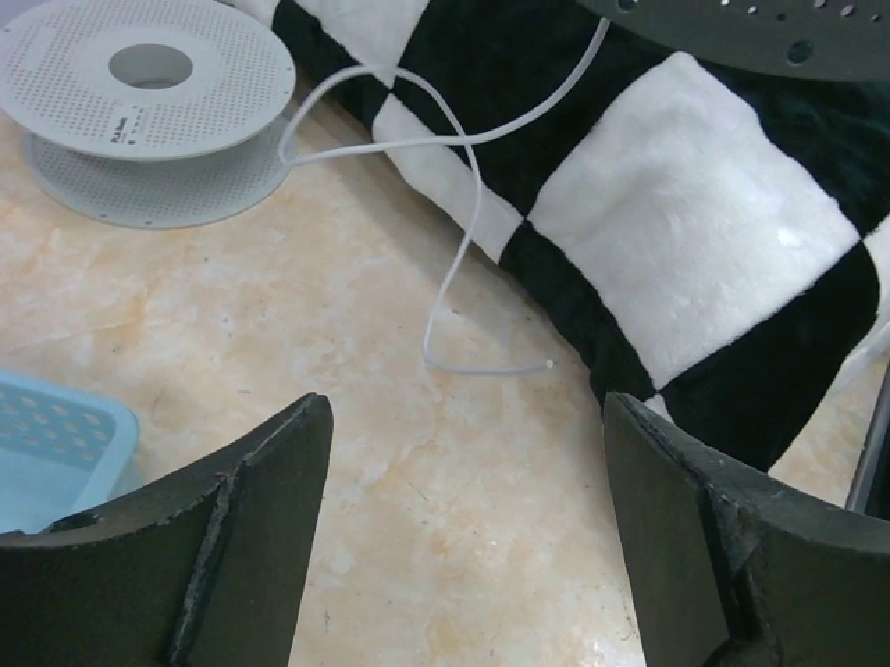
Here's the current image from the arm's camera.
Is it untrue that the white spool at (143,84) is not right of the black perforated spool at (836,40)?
no

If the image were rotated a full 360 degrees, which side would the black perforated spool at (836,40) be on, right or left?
right

